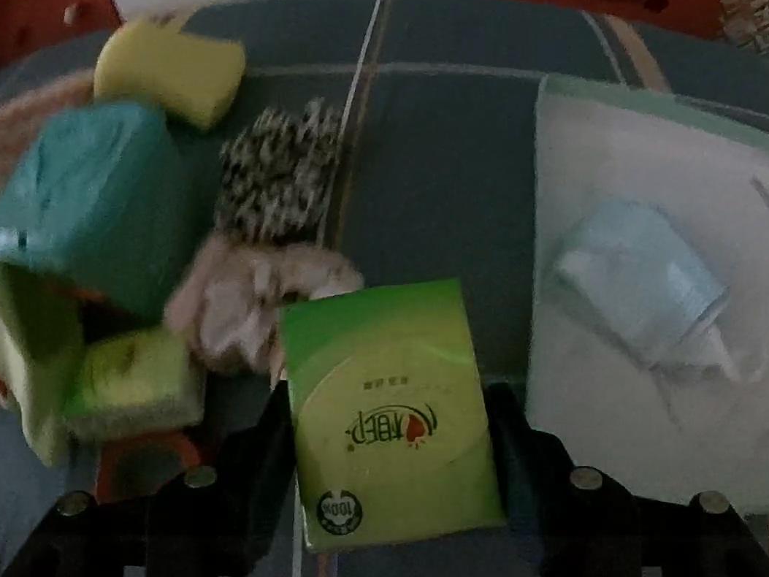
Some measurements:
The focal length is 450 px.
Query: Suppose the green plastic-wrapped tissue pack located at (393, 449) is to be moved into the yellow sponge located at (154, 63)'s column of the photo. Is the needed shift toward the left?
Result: yes
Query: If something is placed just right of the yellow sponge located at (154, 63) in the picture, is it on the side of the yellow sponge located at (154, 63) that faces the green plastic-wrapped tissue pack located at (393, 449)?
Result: yes
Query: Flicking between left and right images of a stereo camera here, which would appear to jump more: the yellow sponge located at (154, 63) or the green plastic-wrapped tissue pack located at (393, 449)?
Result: the green plastic-wrapped tissue pack
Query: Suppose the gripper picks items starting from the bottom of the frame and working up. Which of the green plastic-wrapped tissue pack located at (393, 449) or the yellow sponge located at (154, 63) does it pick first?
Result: the green plastic-wrapped tissue pack
